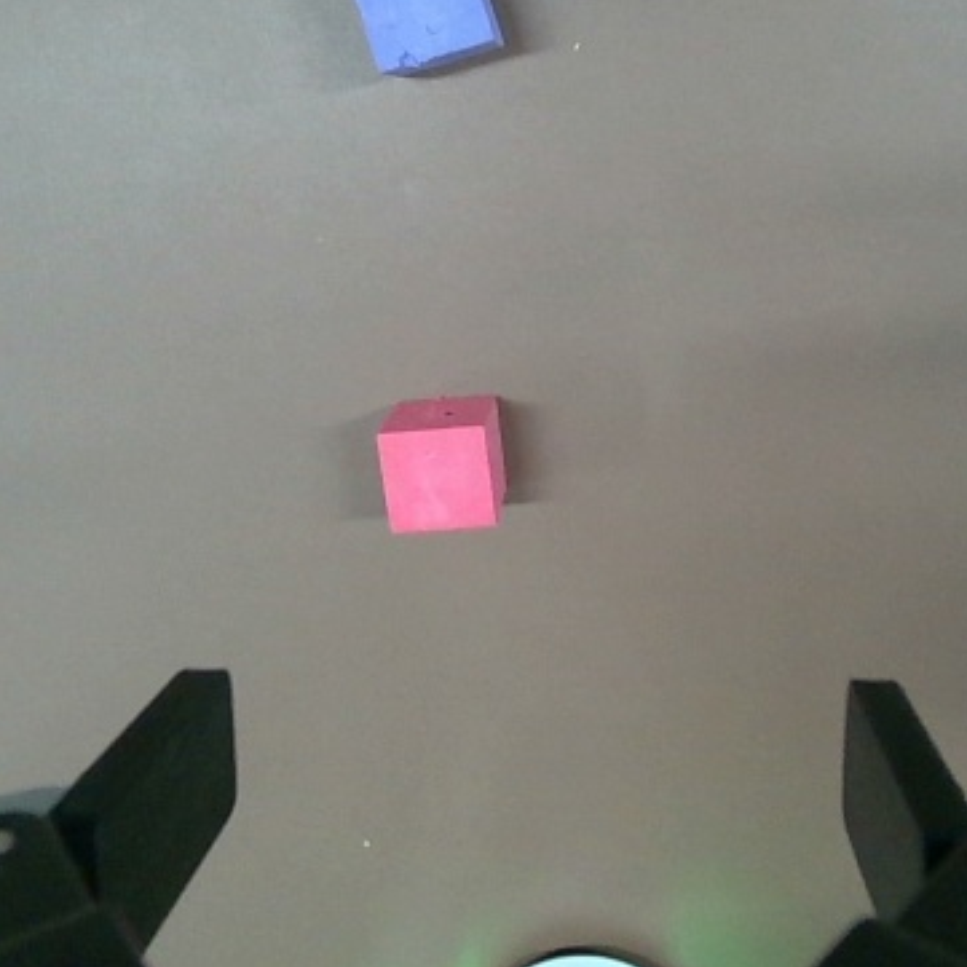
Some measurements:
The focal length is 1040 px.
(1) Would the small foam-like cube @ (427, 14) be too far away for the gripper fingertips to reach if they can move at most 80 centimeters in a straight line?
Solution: nope
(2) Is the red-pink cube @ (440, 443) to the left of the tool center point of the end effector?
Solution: yep
